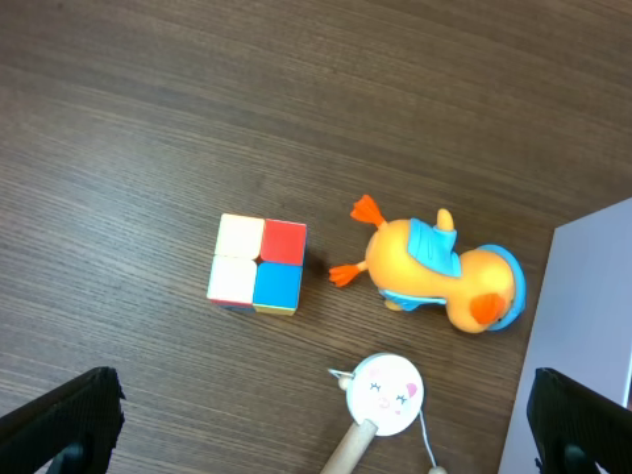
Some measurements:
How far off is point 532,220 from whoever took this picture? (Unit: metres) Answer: Around 0.317 m
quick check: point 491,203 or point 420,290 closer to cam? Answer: Point 420,290
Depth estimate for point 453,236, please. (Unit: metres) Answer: Around 0.254 m
